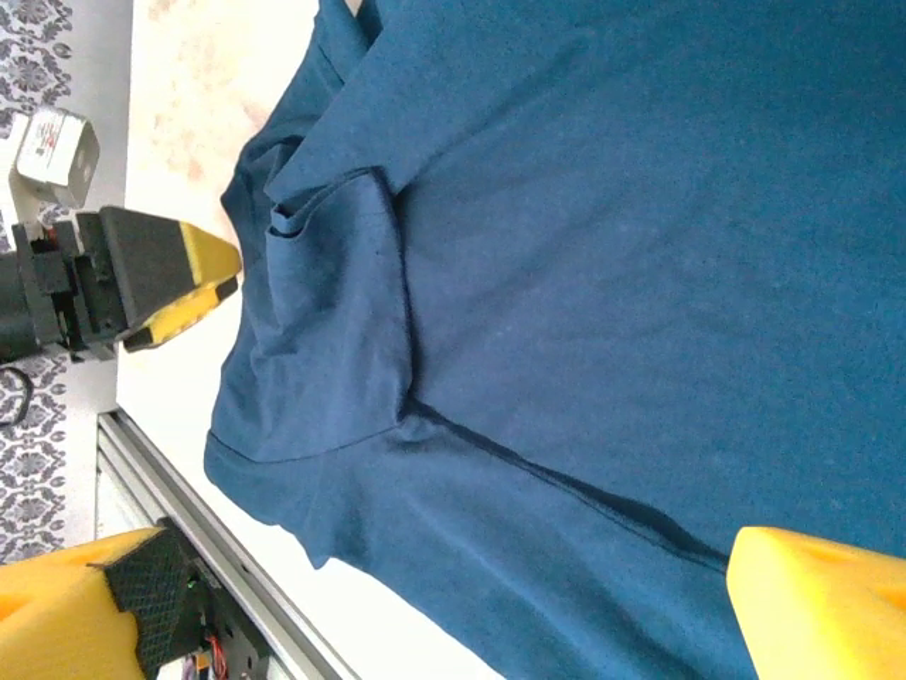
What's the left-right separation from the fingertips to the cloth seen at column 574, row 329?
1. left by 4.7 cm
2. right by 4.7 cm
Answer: 2
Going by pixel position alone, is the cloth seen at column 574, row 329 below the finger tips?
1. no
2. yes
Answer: 1
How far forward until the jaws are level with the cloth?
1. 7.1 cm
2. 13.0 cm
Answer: 2
